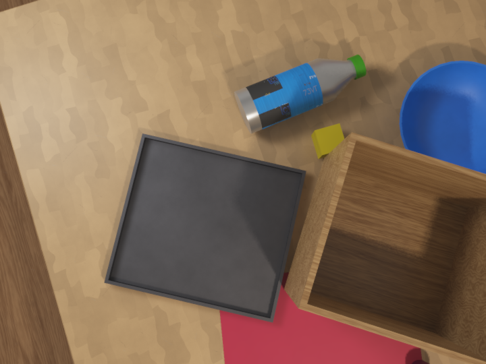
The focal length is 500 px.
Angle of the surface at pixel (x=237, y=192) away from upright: 90°
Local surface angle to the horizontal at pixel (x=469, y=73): 55°
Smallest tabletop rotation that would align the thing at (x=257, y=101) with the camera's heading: 67°
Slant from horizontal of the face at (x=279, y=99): 16°
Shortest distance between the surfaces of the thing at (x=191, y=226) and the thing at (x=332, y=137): 2.6 cm
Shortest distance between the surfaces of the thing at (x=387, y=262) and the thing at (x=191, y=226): 0.6 cm
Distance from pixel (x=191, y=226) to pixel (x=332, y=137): 21.8 cm
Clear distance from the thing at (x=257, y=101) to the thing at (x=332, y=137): 2.8 cm
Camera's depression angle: 84°
